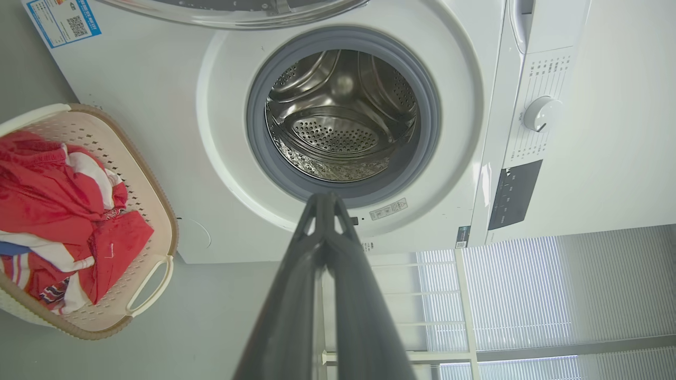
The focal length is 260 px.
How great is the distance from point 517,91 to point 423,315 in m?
1.799

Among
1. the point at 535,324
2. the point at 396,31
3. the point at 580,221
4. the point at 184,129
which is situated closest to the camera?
the point at 396,31

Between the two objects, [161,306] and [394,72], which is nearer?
[394,72]

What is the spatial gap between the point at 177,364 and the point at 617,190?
1092mm

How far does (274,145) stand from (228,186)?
12.5 cm

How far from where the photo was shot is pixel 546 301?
1489 millimetres

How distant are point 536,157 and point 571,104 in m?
0.101

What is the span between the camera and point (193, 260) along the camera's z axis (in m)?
0.667

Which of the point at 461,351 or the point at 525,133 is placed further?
the point at 461,351

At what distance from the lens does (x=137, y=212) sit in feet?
1.575

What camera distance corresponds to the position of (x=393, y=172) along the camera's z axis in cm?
51.5

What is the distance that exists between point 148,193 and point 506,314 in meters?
1.908

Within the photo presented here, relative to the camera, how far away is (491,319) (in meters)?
1.539

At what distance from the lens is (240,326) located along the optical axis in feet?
3.038

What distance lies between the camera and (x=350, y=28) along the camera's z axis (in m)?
0.377

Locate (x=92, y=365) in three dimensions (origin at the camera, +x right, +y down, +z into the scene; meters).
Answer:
(-0.445, 0.338, 0.441)

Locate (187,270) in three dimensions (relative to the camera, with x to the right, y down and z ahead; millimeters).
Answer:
(-414, 247, 712)

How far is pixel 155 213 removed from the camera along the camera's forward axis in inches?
19.07

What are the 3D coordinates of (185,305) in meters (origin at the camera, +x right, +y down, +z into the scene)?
(-0.408, 0.338, 0.691)

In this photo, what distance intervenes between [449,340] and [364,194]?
1.752 metres

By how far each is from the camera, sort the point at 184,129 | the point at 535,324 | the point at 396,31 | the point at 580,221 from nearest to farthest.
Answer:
the point at 396,31 → the point at 184,129 → the point at 580,221 → the point at 535,324

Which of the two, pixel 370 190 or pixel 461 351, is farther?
pixel 461 351

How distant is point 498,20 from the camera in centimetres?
34.0
